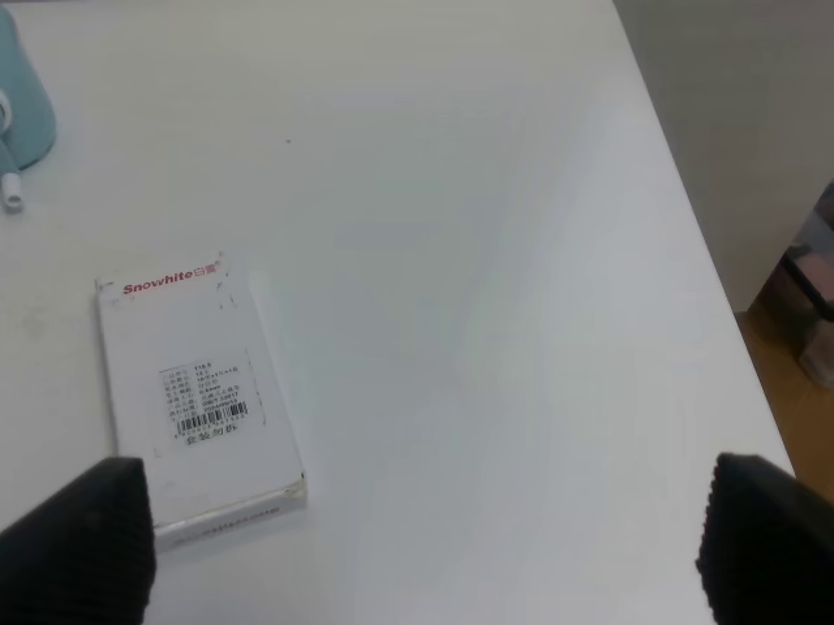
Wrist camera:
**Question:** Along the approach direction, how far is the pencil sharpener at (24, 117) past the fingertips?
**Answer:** 38.2 cm

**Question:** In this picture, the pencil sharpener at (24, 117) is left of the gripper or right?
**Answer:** left

